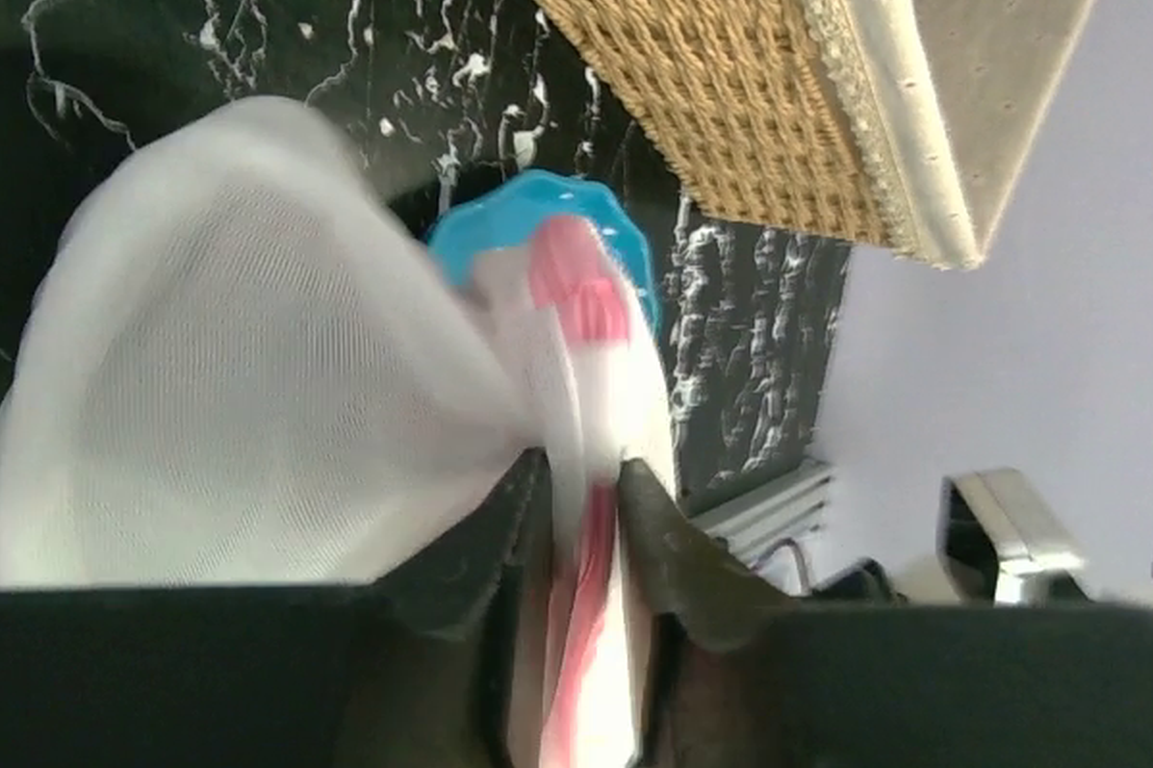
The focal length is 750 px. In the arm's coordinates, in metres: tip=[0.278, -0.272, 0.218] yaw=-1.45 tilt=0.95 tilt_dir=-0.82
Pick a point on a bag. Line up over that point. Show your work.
Bag: pixel (231, 380)
Going straight down, the gripper lands at: (177, 282)
Gap right in the picture: about -0.025 m (measured in the arm's xy plane; from this camera angle, the point appears right of the landing spot)
Gap up in the picture: about -0.002 m
Picture right, in the arm's axes = (cos(yaw), sin(yaw)) = (cos(-1.45), sin(-1.45)) = (0.121, -0.993)
Picture up, in the arm's axes = (-sin(yaw), cos(yaw)) = (0.993, 0.121)
Move = gap right * picture right + gap up * picture up = -0.025 * (0.121, -0.993) + (-0.002) * (0.993, 0.121) = (-0.005, 0.025) m
New position = tip + move = (0.278, -0.272) + (-0.005, 0.025) = (0.273, -0.247) m
Distance to move = sqrt((-0.005)^2 + 0.025^2) = 0.025 m
Lined up before the move (within 0.02 m)? 0.025 >= 0.02, so no
